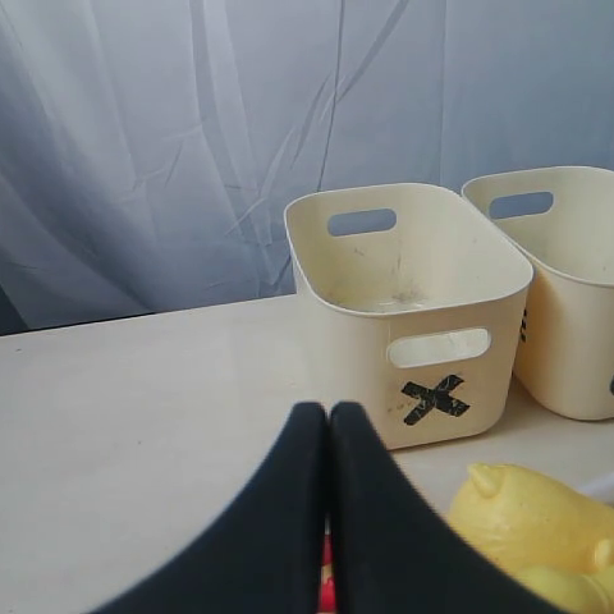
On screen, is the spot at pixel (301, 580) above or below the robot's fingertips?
below
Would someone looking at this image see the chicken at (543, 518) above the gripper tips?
no
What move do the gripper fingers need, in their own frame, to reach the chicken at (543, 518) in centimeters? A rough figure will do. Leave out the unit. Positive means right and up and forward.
11, -16, 16
